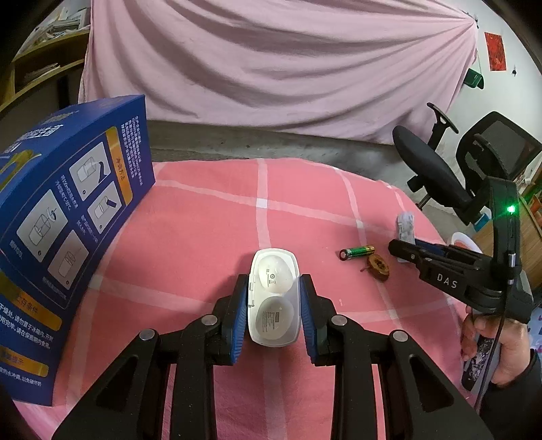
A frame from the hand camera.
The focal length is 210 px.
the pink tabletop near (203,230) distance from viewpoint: 5.5 inches
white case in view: YES
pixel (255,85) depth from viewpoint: 26.9 inches
